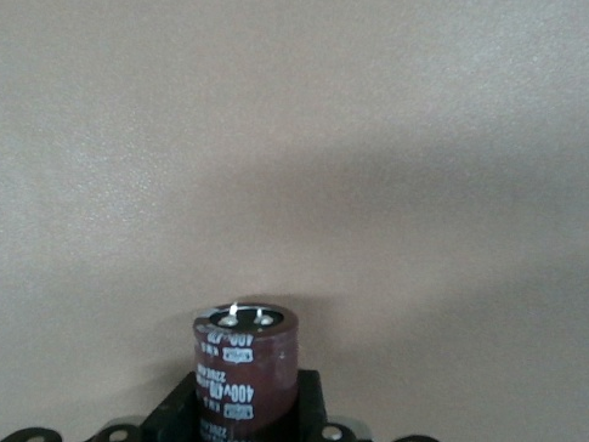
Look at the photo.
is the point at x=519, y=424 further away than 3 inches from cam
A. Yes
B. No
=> A.
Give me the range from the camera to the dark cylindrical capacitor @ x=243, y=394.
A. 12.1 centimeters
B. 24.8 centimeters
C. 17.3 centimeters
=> A.
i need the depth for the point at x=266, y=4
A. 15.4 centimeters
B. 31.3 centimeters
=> A.
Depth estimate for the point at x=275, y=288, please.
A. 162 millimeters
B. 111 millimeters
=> A.
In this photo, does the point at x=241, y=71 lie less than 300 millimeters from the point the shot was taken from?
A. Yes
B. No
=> A.
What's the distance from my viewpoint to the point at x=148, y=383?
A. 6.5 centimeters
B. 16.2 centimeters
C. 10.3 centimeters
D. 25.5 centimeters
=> B.
